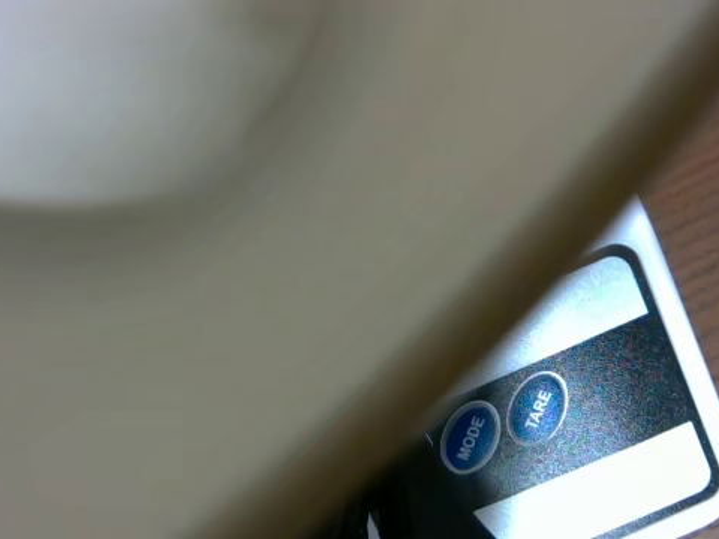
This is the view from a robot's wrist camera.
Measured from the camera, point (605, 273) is 9.1 cm away.
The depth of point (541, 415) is 9.4 cm.
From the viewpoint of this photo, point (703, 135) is 10.9 cm away.
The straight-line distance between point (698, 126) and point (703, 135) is 0.2 cm.
